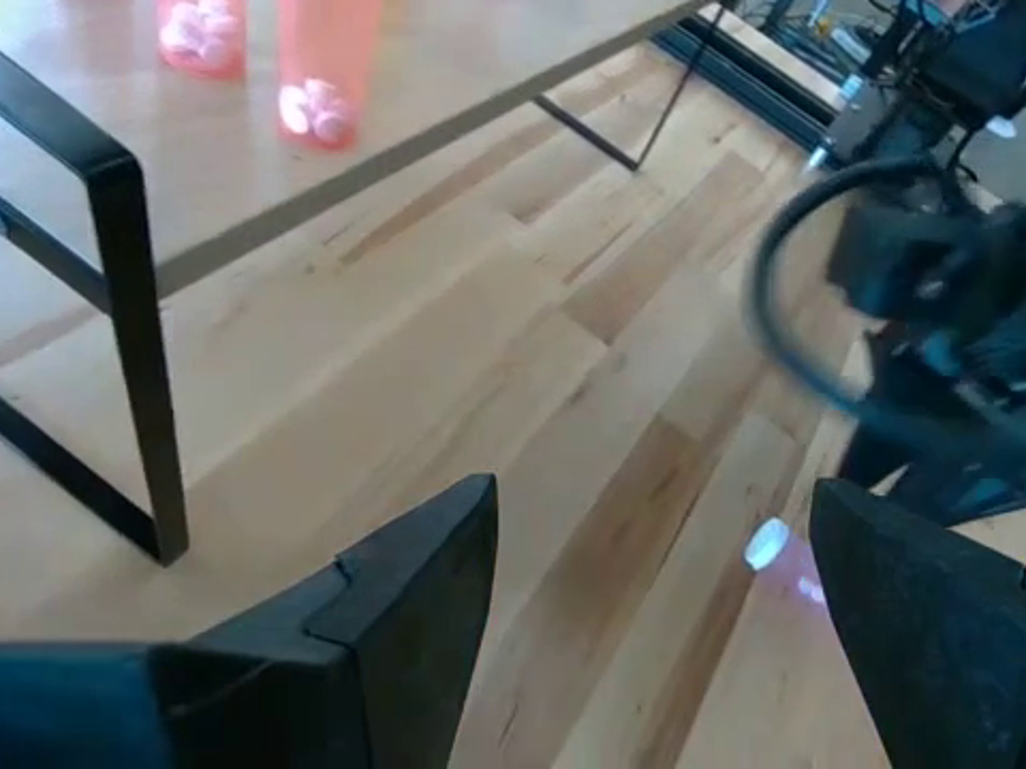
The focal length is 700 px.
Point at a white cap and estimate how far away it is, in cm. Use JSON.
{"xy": [768, 541], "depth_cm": 35.1}
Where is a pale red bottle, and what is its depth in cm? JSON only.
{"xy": [208, 50], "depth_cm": 18.9}
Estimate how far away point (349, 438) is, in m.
0.309
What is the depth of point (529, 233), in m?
0.433
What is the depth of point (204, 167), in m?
0.174
